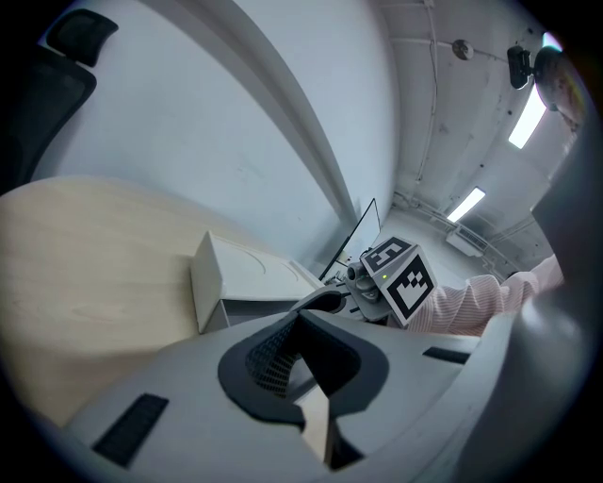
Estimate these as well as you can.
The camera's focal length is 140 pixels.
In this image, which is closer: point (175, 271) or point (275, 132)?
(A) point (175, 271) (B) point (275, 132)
A

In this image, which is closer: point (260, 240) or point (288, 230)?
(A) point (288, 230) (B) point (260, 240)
B

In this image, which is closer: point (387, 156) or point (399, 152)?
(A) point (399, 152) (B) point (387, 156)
B

